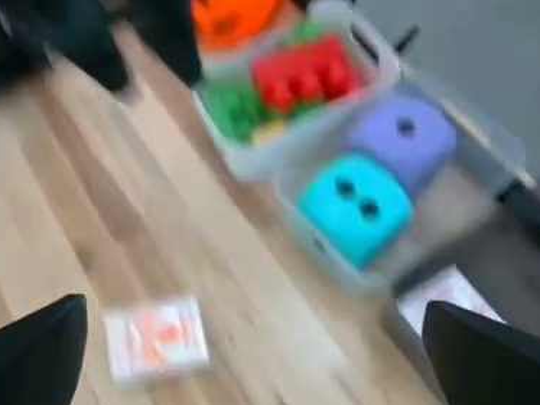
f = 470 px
To get rid of the teal die @ <358, 211> with a single half-width crop, which side should I cut away, left or right? Answer: right
On the horizontal interval spanning the centers of the card @ <159, 335> and the purple die @ <405, 131>, which end, right or left, is the purple die @ <405, 131> at? Answer: right
Which side of the photo is the card @ <159, 335> not on, right or left? Answer: right
Which side should I shove the purple die @ <405, 131> from, right or left, so it slides out of the frame across the more distant side edge? Answer: right
When laying out callouts, which side of the teal die @ <358, 211>, right or left, is farther from the gripper? Answer: right
Scanning this photo from bottom to top, which of the purple die @ <405, 131> or the teal die @ <358, 211> do you reach last? Answer: the purple die
